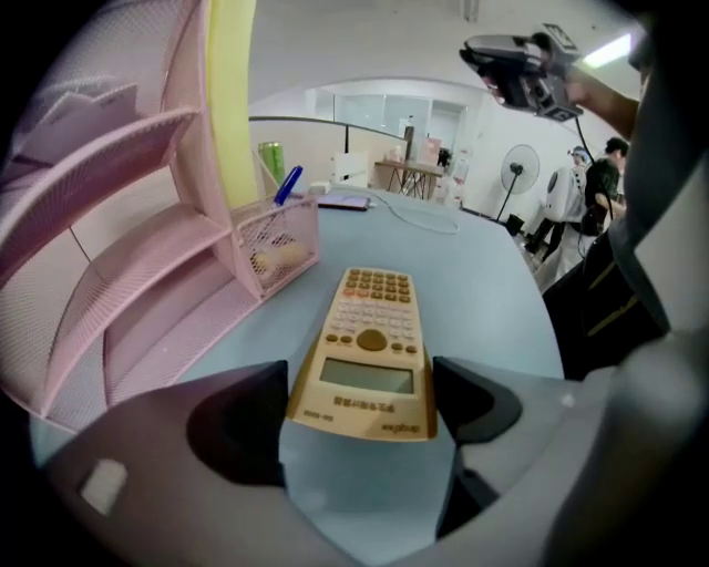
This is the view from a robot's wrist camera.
**Question:** Say which is more distant from the camera: pixel (373,175) or pixel (336,166).
**Answer:** pixel (373,175)

**Question:** Of pixel (438,341) and pixel (340,164), which is a longer way from the camera?
**Answer:** pixel (340,164)

**Question:** Please verify whether the lens is less than 4 inches from the pen basket at pixel (271,237). Yes or no? Write 'NOT_FOUND' for anything that's not in the picture.
**Answer:** no

